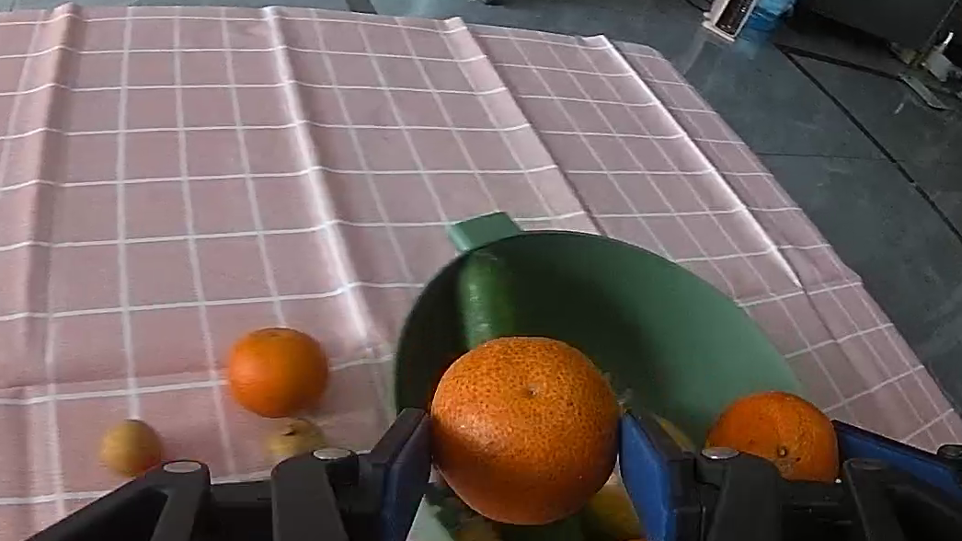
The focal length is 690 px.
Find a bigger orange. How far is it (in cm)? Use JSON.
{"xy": [525, 431], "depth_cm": 14.3}
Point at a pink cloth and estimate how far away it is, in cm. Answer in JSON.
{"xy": [162, 164], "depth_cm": 35.4}
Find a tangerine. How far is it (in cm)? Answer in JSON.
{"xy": [277, 373], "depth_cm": 26.3}
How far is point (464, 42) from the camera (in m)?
0.571
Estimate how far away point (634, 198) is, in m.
0.506
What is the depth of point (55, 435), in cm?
23.0
